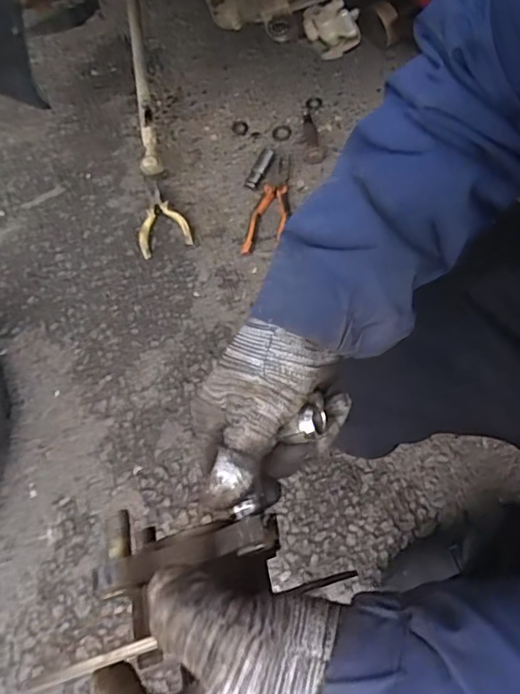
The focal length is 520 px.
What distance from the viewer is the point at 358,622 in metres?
0.253

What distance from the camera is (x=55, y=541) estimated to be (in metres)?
0.803

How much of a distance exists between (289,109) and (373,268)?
754 mm

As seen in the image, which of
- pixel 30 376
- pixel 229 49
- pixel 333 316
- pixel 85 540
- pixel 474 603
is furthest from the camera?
pixel 229 49

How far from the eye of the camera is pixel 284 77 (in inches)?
38.41

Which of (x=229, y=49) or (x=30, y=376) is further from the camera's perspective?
(x=229, y=49)

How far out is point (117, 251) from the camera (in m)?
0.912

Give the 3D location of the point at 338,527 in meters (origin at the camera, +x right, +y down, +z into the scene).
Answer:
(0.109, 0.225, 0.734)

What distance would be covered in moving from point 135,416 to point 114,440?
0.041 meters

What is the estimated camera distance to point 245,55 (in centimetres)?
101.8

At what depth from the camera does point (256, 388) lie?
30.9cm

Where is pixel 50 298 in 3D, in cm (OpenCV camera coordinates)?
(-33.3, -9.1, 91.0)

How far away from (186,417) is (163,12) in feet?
2.899

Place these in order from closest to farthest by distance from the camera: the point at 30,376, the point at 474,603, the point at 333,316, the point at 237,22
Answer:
the point at 474,603, the point at 333,316, the point at 237,22, the point at 30,376

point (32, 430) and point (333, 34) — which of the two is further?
point (32, 430)

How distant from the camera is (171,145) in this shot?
963mm

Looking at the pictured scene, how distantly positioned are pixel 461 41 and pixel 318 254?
0.154 m

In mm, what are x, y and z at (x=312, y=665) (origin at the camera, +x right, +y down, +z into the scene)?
(24, 123, 237)

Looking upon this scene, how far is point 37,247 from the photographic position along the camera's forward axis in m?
0.943

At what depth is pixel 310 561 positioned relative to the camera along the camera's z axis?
0.728m

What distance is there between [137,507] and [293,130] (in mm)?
665

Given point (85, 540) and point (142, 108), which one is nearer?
point (85, 540)

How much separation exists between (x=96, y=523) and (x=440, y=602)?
2.071ft
